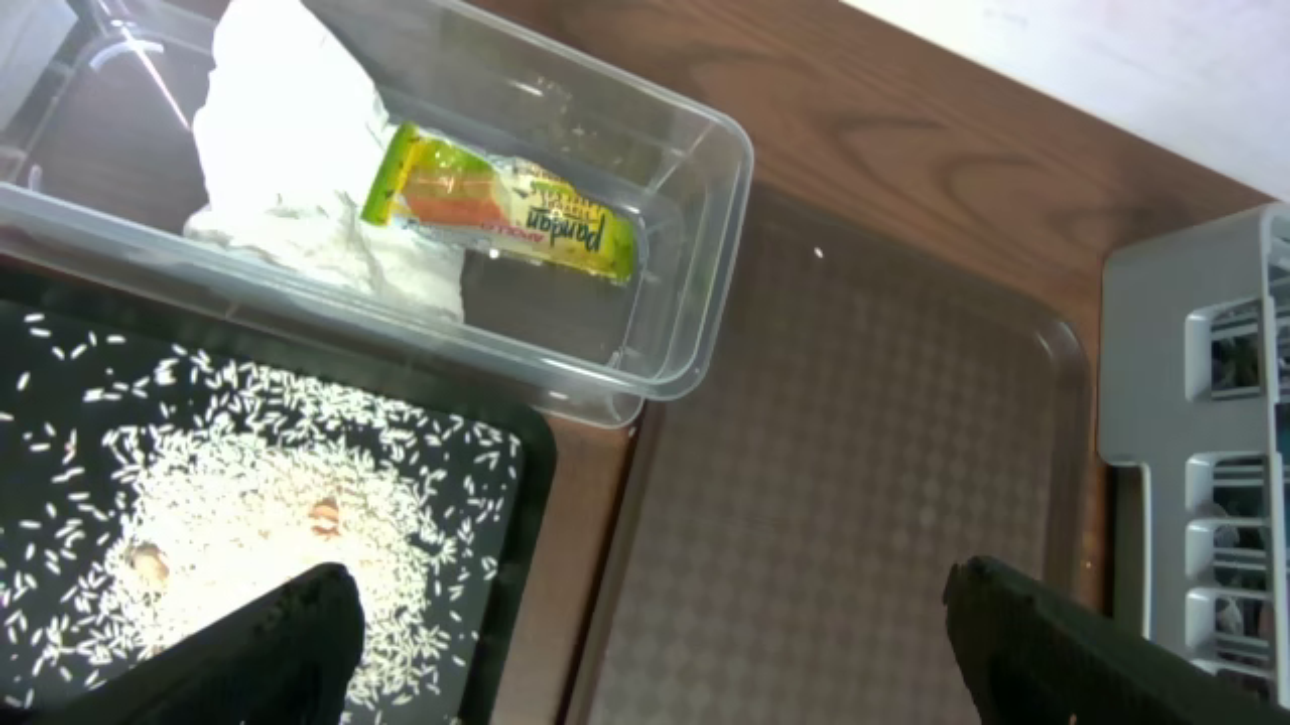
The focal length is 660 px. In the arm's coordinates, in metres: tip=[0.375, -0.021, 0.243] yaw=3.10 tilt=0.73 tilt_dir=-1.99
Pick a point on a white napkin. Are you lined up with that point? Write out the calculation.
White napkin: pixel (293, 129)
Where the gripper would land if it went straight down: (488, 531)
Gap right in the picture ≈ -0.104 m
Gap up in the picture ≈ 0.181 m
Picture right, in the arm's axes = (cos(yaw), sin(yaw)) = (cos(3.10), sin(3.10)) = (-0.999, 0.042)
Picture up, in the arm's axes = (-sin(yaw), cos(yaw)) = (-0.042, -0.999)
Move = gap right × picture right + gap up × picture up = -0.104 × (-0.999, 0.042) + 0.181 × (-0.042, -0.999) = (0.096, -0.185) m
Goal = tip + move = (0.375, -0.021) + (0.096, -0.185) = (0.471, -0.206) m
Distance to move = √(0.096² + (-0.185)²) = 0.208 m
Lined up (within 0.02 m)? 0.208 ≥ 0.02, so no
